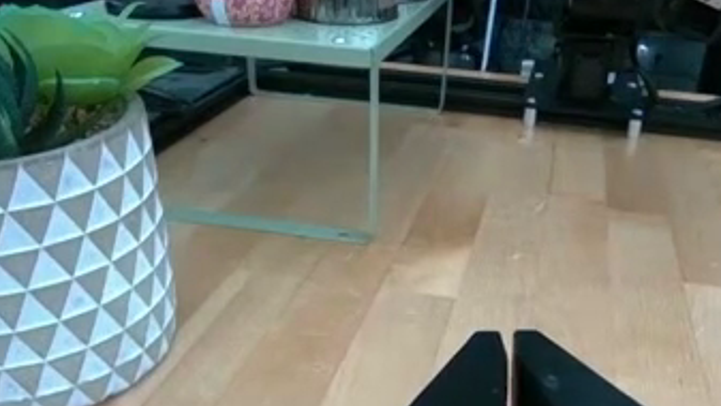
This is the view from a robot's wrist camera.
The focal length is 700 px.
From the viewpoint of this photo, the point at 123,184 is 0.306 m away.
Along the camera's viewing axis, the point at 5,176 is 0.269 m out.
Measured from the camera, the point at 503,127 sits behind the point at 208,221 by 0.186 m.
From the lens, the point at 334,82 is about 0.796 m away.
